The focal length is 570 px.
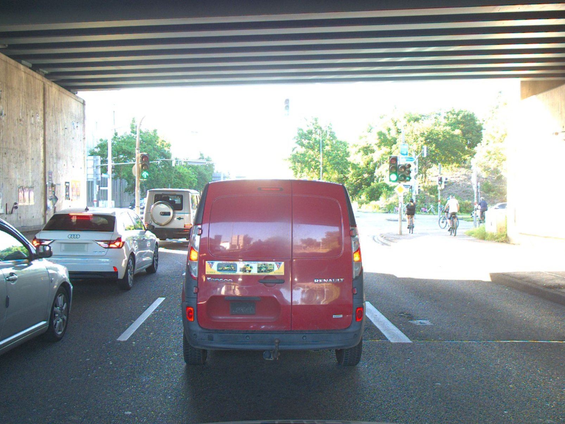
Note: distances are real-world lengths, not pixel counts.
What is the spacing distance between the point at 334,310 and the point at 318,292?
0.22 m

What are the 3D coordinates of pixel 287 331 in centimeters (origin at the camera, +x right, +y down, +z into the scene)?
(5, 101, 508)

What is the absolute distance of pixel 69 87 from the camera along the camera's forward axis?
19.6 meters

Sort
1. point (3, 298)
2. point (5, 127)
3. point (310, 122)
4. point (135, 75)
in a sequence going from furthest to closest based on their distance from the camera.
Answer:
point (310, 122)
point (135, 75)
point (5, 127)
point (3, 298)

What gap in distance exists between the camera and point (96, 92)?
64.5ft

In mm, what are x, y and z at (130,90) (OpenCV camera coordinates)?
(-5259, -3983, 19607)

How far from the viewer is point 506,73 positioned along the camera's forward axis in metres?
17.6

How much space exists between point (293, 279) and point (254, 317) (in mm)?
471

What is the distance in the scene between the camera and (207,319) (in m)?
5.10

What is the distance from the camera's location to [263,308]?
5019 millimetres

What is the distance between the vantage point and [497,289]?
10772mm

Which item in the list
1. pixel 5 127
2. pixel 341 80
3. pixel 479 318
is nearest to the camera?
pixel 479 318

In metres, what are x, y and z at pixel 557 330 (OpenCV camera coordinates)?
(3.47, 1.43, 7.25)

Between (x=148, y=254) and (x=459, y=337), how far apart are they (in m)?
6.95

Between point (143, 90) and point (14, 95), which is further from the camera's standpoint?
point (143, 90)

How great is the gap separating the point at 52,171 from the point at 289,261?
13.6 metres

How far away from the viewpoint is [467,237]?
22.4 m

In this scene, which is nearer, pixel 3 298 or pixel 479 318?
pixel 3 298

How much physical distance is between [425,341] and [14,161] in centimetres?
1161

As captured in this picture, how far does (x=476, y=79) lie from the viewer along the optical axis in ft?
59.9

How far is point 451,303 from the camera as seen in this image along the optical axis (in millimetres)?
9248

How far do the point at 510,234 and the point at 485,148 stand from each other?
3596 cm

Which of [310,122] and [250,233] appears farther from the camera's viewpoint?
[310,122]
